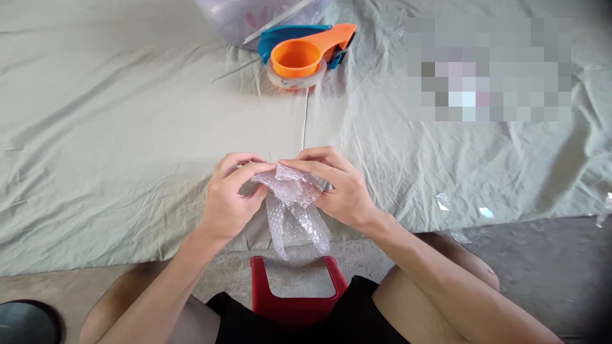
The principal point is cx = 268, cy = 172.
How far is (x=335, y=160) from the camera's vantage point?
6.78 inches

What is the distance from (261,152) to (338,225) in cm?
20.3

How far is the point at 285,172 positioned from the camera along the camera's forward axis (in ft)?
0.564

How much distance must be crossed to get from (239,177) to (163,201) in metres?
0.178

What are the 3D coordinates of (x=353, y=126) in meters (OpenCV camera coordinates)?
(0.153, -0.110, 0.270)

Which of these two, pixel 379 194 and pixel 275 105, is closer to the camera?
pixel 379 194

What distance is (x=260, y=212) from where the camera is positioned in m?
0.241

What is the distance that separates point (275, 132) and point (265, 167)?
12.8 cm

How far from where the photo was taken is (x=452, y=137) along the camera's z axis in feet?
0.882

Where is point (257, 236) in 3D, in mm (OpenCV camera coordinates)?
(-16, 133, 237)

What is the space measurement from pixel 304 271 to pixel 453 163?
760 millimetres

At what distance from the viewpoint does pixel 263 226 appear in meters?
0.240

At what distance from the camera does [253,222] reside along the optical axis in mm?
240

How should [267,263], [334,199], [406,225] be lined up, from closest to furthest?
1. [334,199]
2. [406,225]
3. [267,263]

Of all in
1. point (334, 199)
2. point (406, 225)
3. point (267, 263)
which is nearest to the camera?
point (334, 199)

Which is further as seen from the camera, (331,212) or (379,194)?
(379,194)

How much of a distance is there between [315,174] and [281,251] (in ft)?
0.431

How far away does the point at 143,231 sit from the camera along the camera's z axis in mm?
242

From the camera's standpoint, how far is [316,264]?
69.1 centimetres

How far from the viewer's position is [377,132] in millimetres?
269

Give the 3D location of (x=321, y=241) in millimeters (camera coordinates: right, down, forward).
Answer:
(67, 115, 190)

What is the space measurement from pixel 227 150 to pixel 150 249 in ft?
0.789
